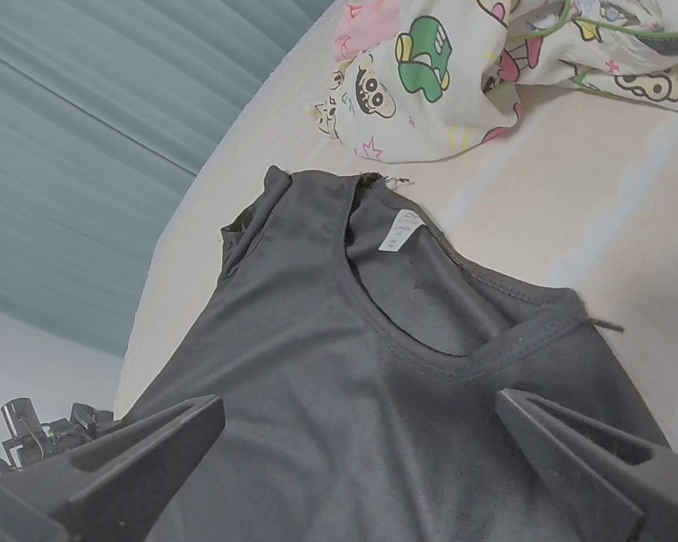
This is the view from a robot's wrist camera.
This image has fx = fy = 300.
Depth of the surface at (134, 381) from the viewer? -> 63.3 cm
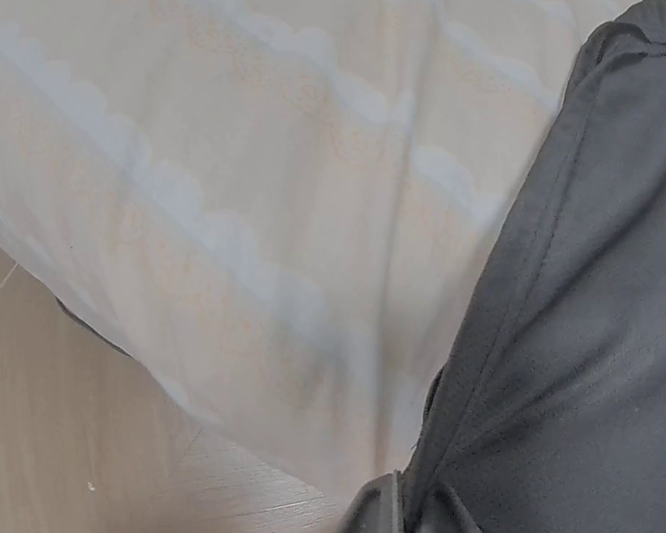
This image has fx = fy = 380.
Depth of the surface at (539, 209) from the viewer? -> 12.6 cm
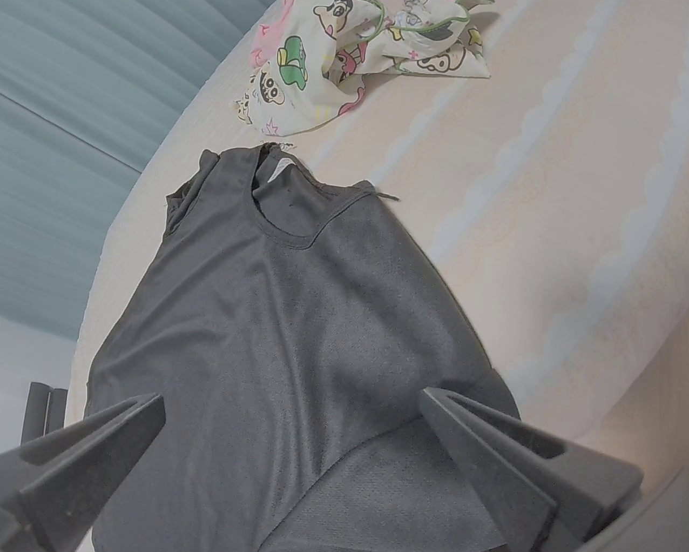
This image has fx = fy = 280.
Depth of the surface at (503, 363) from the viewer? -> 11.7 cm
